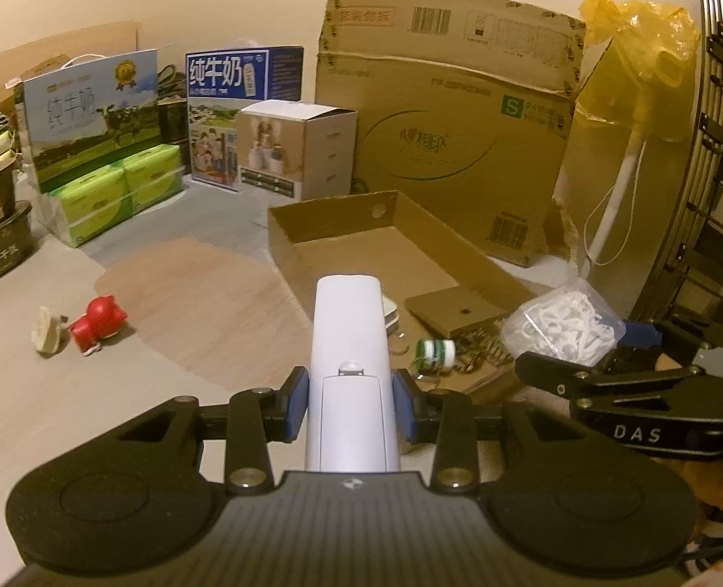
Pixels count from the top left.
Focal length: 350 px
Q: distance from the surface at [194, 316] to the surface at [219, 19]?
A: About 141.2 centimetres.
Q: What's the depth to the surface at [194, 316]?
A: 36.2 centimetres from the camera.
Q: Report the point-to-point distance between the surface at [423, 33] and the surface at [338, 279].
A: Around 41.4 centimetres.
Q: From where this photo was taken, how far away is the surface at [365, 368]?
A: 15.2 centimetres.
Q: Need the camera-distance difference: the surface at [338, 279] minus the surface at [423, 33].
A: I'd say -19.1 centimetres.
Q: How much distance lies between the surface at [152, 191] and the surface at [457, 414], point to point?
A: About 64.5 centimetres, straight-line.
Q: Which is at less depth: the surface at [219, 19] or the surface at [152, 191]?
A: That's the surface at [152, 191].
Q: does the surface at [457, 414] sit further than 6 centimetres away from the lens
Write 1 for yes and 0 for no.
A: 1
